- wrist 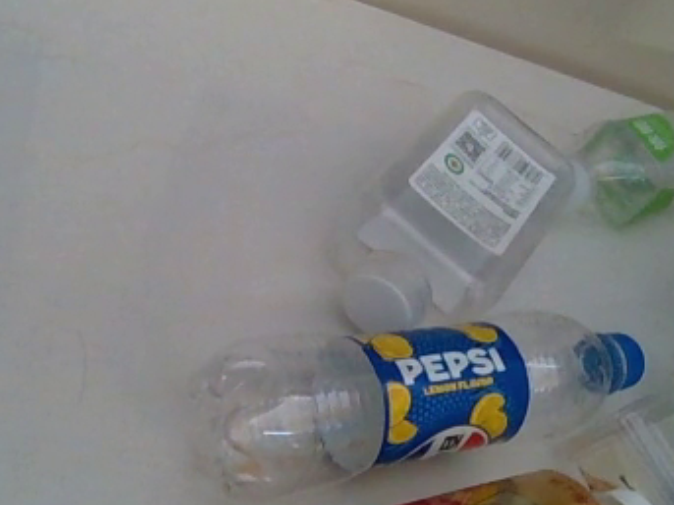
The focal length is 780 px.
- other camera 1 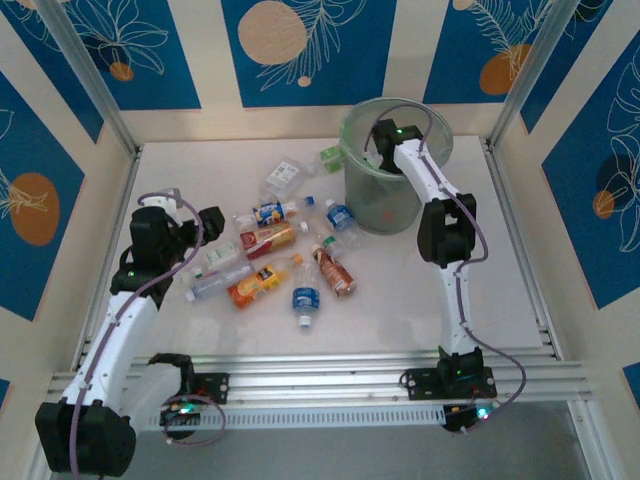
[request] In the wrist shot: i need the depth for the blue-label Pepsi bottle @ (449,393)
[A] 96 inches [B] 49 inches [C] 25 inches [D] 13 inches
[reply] D
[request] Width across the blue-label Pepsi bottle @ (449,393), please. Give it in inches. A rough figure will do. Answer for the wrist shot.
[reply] 2 inches.
